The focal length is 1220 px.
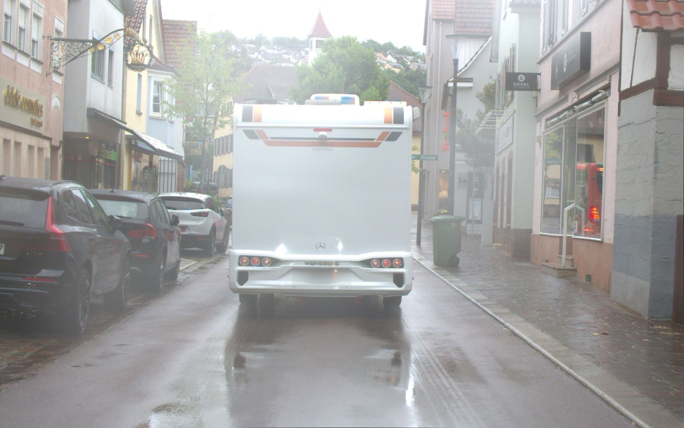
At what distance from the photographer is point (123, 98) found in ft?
136

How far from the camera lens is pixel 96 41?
33.6 metres

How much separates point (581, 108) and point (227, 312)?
426 inches

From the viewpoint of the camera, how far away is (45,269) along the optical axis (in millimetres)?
12475

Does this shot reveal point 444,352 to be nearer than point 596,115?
Yes

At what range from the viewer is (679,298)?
49.4 feet

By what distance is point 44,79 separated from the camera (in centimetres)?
3210

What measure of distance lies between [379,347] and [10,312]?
4.42 meters

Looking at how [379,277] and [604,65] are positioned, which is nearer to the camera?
[379,277]

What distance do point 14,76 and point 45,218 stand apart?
17.2m

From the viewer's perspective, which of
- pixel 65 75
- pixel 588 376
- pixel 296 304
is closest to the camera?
pixel 588 376

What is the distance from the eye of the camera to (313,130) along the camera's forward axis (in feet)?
47.9

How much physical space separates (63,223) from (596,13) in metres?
12.0

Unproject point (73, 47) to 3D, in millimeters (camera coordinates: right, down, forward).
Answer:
(-7324, -4426, 33556)

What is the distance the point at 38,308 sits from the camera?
1281 cm

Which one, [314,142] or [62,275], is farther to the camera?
[314,142]

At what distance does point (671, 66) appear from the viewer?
15079 mm

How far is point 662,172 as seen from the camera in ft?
50.1

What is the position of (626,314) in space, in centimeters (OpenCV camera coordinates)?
(370, 134, 1577)

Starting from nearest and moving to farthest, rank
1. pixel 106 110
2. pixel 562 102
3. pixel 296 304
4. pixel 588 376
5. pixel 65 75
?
pixel 588 376 → pixel 296 304 → pixel 562 102 → pixel 65 75 → pixel 106 110

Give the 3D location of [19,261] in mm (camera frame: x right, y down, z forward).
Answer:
(-3270, 528, 12478)

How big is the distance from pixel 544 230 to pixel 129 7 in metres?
19.9

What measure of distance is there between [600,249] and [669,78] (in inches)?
224
